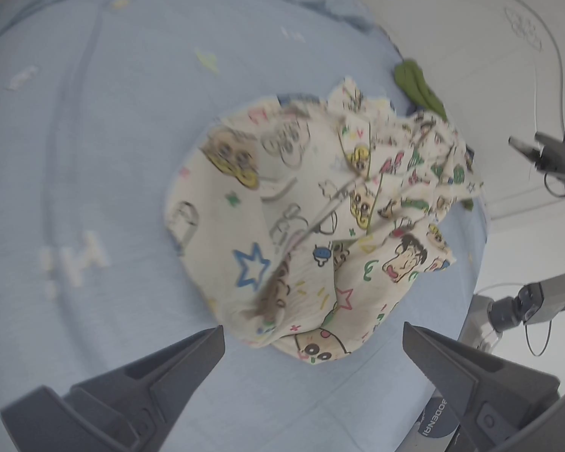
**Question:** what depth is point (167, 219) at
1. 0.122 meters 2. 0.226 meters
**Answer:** 1

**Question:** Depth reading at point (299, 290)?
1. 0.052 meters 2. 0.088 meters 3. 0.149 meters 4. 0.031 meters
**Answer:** 3

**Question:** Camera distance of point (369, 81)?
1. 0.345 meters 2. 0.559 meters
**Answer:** 1

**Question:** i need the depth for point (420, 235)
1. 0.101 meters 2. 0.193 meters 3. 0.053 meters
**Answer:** 2

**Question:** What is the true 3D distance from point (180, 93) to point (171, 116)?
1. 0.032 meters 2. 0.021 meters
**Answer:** 1

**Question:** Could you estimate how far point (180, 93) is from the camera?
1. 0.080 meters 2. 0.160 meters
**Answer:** 2

